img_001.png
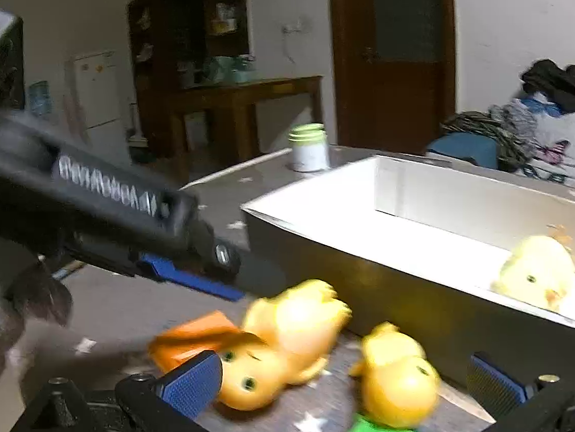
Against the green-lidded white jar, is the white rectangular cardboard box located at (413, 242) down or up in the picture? down
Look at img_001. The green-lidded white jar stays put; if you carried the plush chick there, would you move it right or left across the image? left
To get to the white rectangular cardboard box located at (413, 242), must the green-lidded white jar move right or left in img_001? right
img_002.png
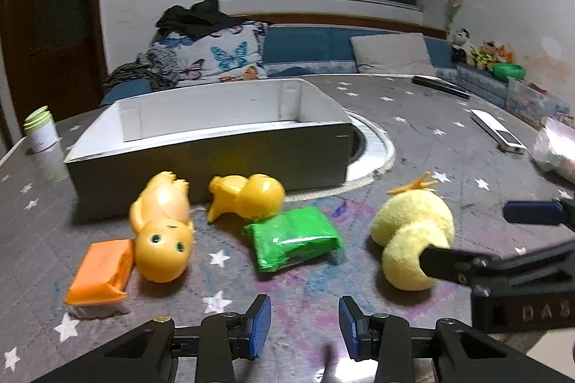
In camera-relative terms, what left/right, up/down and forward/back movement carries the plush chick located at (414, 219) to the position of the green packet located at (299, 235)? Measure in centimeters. left 8.0 cm; down 1.1 cm; forward 1.6 cm
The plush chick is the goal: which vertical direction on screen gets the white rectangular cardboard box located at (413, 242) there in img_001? down
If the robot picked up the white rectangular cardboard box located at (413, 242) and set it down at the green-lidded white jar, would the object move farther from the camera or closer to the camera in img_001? farther
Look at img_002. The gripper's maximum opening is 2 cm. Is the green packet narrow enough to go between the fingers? no
